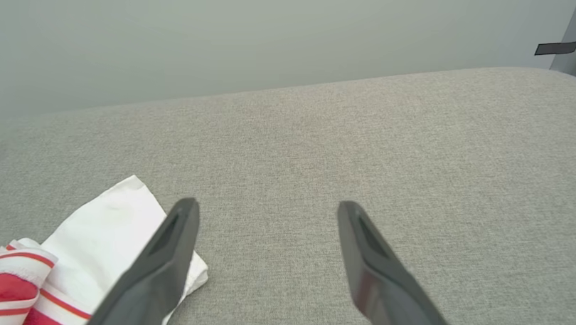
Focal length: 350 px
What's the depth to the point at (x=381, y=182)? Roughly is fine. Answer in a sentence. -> From the lens, the point at (x=381, y=182) is about 29cm away.
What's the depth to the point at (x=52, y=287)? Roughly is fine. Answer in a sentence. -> From the lens, the point at (x=52, y=287) is about 22cm away.
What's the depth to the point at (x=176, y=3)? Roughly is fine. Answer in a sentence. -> From the lens, the point at (x=176, y=3) is about 56cm away.
